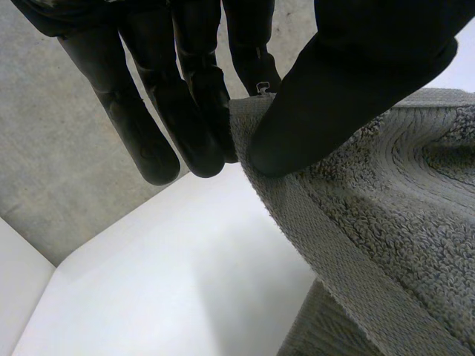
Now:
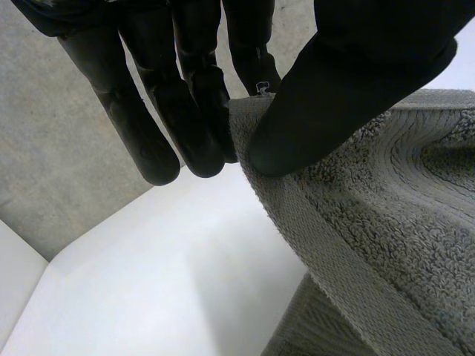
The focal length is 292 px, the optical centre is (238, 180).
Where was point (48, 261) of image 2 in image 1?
[55, 266]
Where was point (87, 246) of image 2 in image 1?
[94, 252]
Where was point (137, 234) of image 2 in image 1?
[144, 240]
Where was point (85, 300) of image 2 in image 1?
[93, 306]
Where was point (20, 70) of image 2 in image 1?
[30, 77]
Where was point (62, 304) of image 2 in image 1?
[70, 310]
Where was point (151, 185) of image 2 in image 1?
[156, 189]
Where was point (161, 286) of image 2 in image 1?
[170, 293]
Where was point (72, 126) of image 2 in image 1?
[80, 132]
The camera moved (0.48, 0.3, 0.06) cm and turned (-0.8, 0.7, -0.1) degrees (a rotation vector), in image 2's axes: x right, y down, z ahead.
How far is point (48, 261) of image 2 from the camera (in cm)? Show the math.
Same point in image 1: (55, 266)
Lens distortion: small
Corrected for the turn = (55, 266) rotated by (0.8, -0.7, 0.1) degrees = (51, 262)
Parallax in x = 51 - 48 = 3 px, too small to triangulate
Depth: about 60.3 cm
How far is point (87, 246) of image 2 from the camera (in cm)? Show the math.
Same point in image 1: (94, 252)
Lens distortion: small
Corrected for the turn = (94, 252) rotated by (0.8, -0.7, 0.1) degrees = (90, 248)
Parallax in x = 90 - 87 = 3 px, too small to triangulate
Depth: about 53.2 cm
